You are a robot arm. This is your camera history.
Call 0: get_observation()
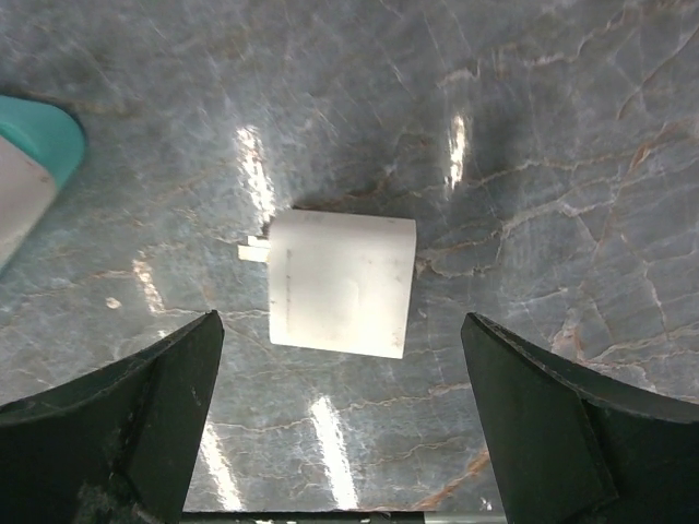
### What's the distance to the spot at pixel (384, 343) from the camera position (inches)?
6.7 inches, roughly.

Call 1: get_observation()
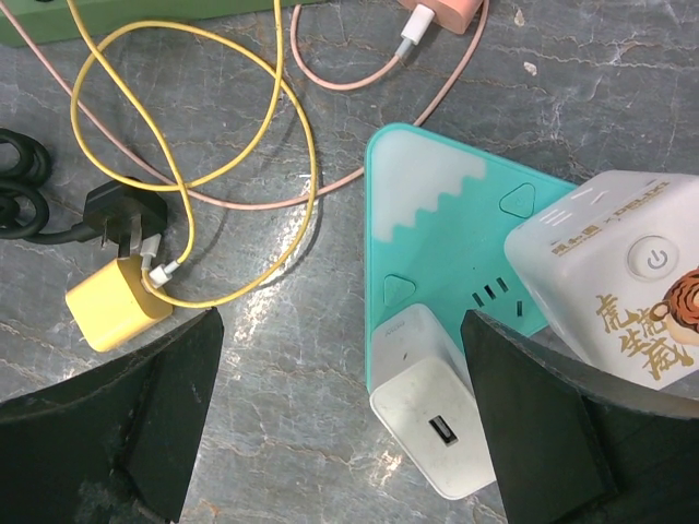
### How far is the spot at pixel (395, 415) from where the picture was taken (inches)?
Estimated at 5.8 inches.

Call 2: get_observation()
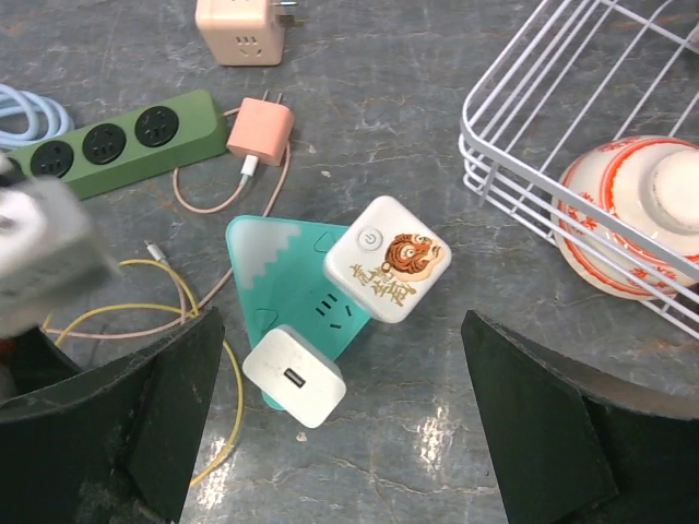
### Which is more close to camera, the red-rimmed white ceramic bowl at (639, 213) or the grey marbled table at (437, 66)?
The red-rimmed white ceramic bowl is the nearer one.

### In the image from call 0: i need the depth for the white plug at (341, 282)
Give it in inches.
Its depth is about 6.4 inches.

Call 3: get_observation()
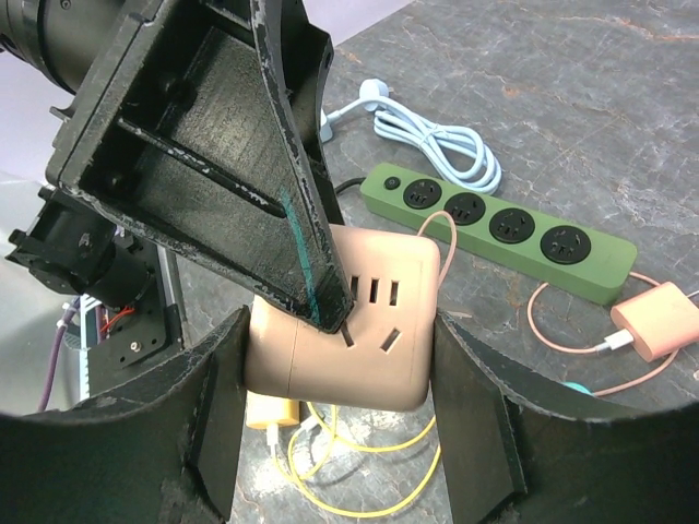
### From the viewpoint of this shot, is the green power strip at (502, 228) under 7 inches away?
No

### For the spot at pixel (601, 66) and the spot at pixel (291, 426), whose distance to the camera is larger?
The spot at pixel (601, 66) is more distant.

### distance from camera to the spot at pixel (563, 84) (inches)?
Approximately 18.0 inches.

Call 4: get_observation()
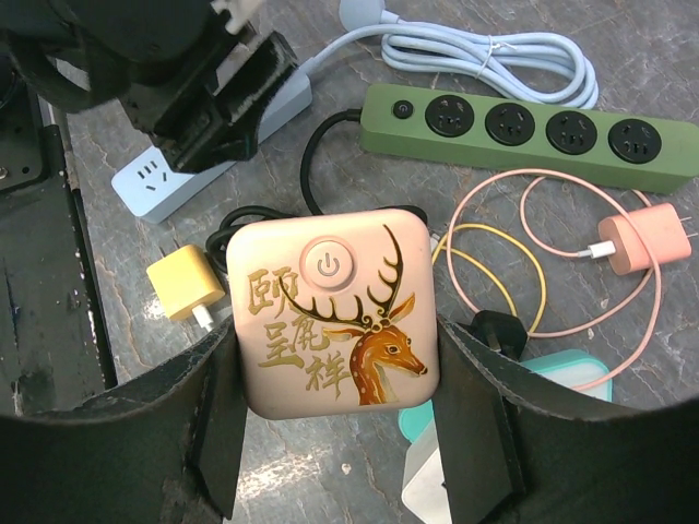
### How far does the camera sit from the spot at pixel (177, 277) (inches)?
12.2 inches, roughly.

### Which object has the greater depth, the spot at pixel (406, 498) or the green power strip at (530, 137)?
The green power strip at (530, 137) sits farther back.

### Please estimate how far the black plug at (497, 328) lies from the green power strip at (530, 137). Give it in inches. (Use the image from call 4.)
Around 5.6 inches, point to point.

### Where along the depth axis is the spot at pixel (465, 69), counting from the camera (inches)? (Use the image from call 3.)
The spot at pixel (465, 69) sits about 20.4 inches away.

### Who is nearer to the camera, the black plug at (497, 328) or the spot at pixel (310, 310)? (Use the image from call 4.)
I'd say the spot at pixel (310, 310).

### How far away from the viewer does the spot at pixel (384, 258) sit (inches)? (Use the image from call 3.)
The spot at pixel (384, 258) sits about 5.3 inches away.

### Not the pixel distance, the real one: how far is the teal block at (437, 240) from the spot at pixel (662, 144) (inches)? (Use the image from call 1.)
4.9 inches or so.

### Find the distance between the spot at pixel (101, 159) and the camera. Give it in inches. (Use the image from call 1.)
10.4 inches from the camera.

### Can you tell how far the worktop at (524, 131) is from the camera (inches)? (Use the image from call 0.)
The depth is 6.5 inches.

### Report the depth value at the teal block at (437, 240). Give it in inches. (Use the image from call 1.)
I'd estimate 7.4 inches.

